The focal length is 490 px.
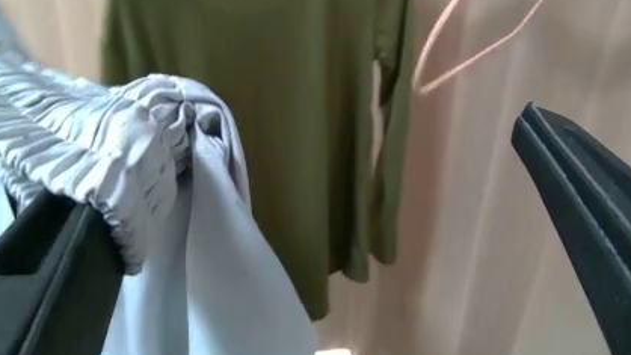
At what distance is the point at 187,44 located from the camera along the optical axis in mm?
612

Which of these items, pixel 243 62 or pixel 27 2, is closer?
pixel 243 62

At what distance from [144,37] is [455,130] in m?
0.446

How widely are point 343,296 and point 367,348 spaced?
4.89 inches

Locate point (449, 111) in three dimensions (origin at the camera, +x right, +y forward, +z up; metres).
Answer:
(0.194, 0.710, 0.097)

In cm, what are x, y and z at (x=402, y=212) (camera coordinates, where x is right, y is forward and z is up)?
(14.4, 82.8, -5.6)

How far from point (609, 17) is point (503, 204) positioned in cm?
29.1

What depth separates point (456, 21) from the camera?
2.129 ft

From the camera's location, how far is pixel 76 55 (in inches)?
38.14

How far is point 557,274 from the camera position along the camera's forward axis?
2.477 ft

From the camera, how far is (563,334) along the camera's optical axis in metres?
0.797

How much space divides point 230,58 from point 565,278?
58.9 centimetres

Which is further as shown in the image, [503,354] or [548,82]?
[503,354]

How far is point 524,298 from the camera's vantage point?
2.625 feet

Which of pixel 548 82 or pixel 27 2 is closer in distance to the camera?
pixel 548 82

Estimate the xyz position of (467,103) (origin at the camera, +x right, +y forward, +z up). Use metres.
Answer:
(0.215, 0.694, 0.106)

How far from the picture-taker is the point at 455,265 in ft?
2.706

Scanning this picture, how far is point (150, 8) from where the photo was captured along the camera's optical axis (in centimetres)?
56.8

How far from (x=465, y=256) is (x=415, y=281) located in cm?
11.1

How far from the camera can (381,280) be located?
908mm

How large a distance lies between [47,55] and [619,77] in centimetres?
103.7
